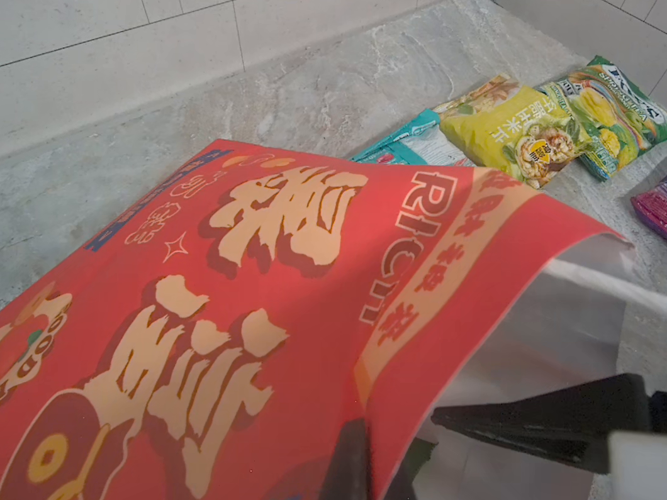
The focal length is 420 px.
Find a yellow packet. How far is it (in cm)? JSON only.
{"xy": [508, 124], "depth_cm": 45.6}
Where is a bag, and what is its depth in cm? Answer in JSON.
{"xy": [625, 122], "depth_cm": 49.9}
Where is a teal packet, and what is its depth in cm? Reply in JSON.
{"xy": [415, 146], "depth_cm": 44.3}
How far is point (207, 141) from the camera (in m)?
0.435
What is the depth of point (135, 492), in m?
0.132
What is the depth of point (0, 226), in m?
0.359
